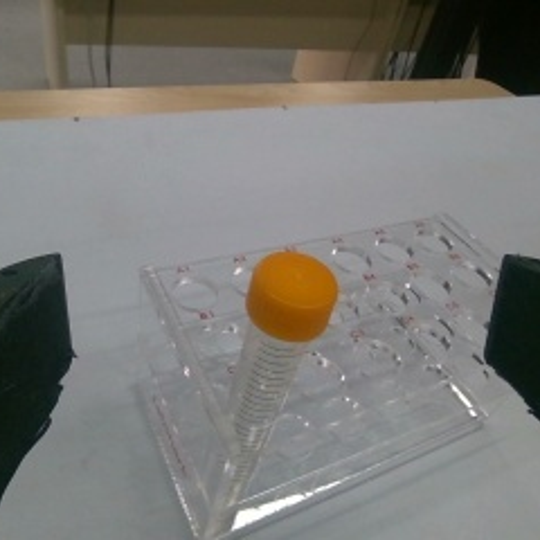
### will need to grip the orange cap at pixel (291,293), how wide is it
Use a full sentence.
The true width of the orange cap at pixel (291,293) is 2.0cm.

### Give me the depth of the orange cap at pixel (291,293). Use a full sentence.
From the lens, the orange cap at pixel (291,293) is about 11.2cm away.

